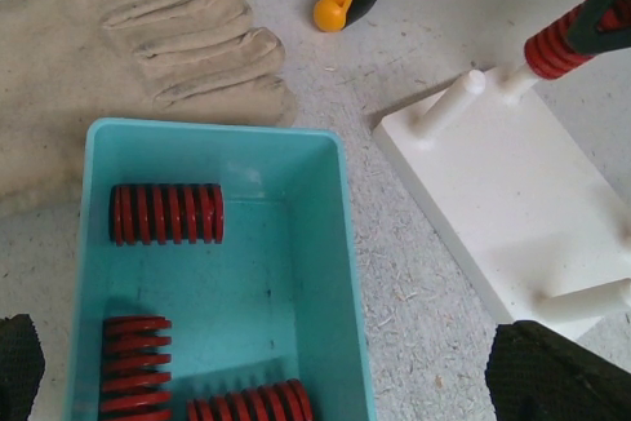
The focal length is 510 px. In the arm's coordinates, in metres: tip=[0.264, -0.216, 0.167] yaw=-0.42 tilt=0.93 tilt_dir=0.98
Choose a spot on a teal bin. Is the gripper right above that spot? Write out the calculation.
Teal bin: at (262, 305)
Going straight down, the gripper lands at: (200, 394)
Error right in the image ≈ 0.028 m
Error up in the image ≈ 0.042 m
Image right, in the arm's axes = (cos(yaw), sin(yaw)) = (cos(-0.42), sin(-0.42)) = (0.913, -0.408)
Image up, in the arm's axes = (-sin(yaw), cos(yaw)) = (0.408, 0.913)
Move = error right × image right + error up × image up = 0.028 × (0.913, -0.408) + 0.042 × (0.408, 0.913) = (0.043, 0.027) m
New position = tip + move = (0.264, -0.216) + (0.043, 0.027) = (0.307, -0.189) m
Distance to move = √(0.043² + 0.027²) = 0.051 m
Lined up (within 0.02 m)? 0.051 ≥ 0.02, so no
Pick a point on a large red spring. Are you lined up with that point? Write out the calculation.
Large red spring: at (267, 419)
Going straight down, the gripper lands at: (200, 394)
Error right in the image ≈ 0.026 m
Error up in the image ≈ -0.011 m
Image right, in the arm's axes = (cos(yaw), sin(yaw)) = (cos(-0.42), sin(-0.42)) = (0.913, -0.408)
Image up, in the arm's axes = (-sin(yaw), cos(yaw)) = (0.408, 0.913)
Move = error right × image right + error up × image up = 0.026 × (0.913, -0.408) + (-0.011) × (0.408, 0.913) = (0.019, -0.021) m
New position = tip + move = (0.264, -0.216) + (0.019, -0.021) = (0.283, -0.237) m
Distance to move = √(0.019² + (-0.021)²) = 0.028 m
Lined up (within 0.02 m)? 0.028 ≥ 0.02, so no
